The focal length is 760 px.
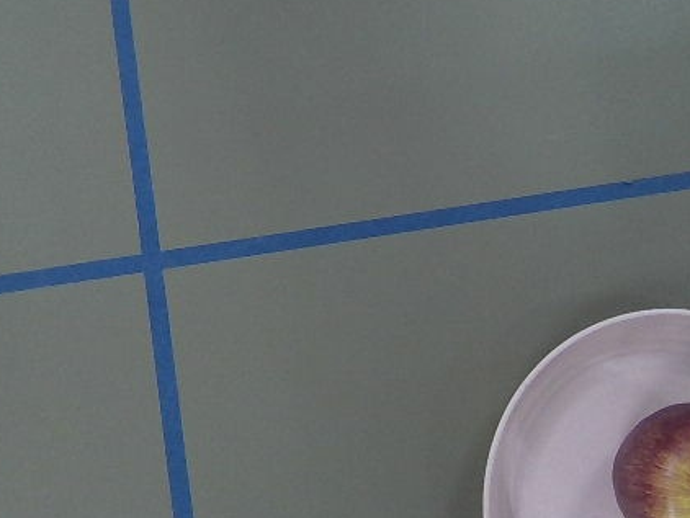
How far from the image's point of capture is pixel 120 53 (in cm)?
43.6

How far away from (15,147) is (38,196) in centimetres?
3.1

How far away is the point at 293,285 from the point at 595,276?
0.167 m

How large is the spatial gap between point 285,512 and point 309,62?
0.807 ft

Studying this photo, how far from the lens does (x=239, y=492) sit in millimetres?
395

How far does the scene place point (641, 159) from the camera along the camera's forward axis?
1.390 ft

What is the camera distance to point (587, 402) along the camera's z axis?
396 millimetres

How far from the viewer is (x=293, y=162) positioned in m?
0.425

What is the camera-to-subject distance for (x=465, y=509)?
39.2 cm

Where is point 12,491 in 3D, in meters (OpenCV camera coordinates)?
(-0.170, 0.119, 0.396)

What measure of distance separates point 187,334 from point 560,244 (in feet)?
0.685

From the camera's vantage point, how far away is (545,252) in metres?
0.415

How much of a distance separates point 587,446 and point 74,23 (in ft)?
1.200

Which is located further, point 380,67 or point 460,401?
point 380,67

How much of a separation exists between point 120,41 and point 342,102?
0.129 metres

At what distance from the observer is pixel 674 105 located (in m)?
0.429

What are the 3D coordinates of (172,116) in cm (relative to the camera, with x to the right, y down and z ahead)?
(-9.5, -7.9, 42.9)

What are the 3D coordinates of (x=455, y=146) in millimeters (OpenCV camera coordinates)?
(62, -63, 426)

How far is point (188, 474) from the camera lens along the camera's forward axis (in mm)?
397

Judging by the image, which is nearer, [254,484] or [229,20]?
[254,484]

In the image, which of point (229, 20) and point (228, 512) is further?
point (229, 20)
